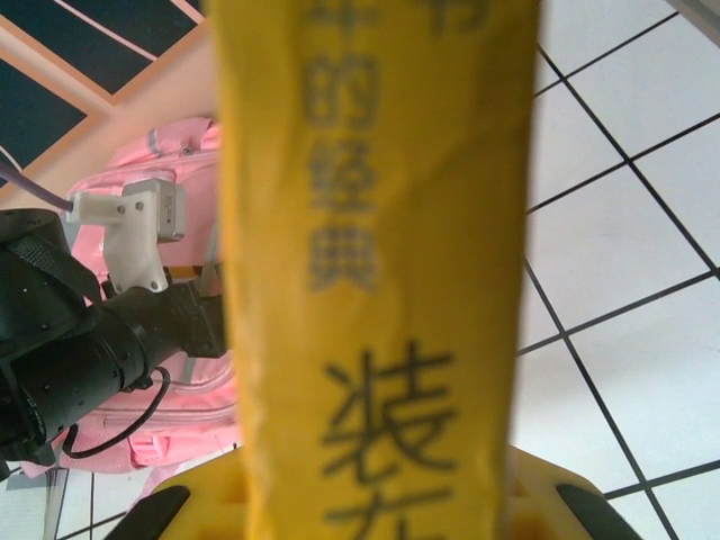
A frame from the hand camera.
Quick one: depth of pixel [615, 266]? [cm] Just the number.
31.1
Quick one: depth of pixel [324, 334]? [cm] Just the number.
5.4
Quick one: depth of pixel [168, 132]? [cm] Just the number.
55.0
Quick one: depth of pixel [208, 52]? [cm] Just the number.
51.1
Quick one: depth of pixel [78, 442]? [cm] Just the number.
43.2
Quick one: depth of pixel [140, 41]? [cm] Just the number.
48.2
